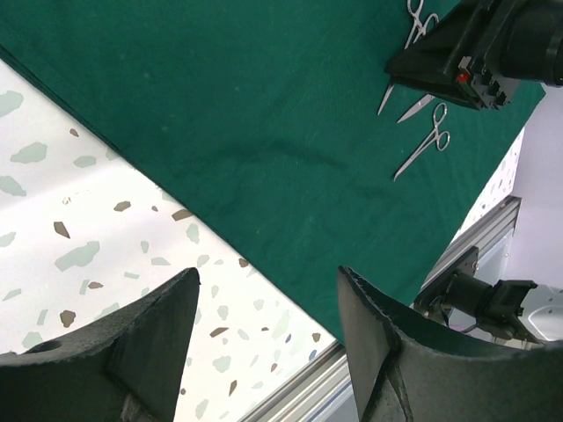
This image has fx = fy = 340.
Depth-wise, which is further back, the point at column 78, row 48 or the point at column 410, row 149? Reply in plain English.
The point at column 410, row 149 is further away.

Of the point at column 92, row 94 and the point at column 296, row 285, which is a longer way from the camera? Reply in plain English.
Looks like the point at column 296, row 285.

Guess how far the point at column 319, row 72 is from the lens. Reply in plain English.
Looks like 11.2 inches.

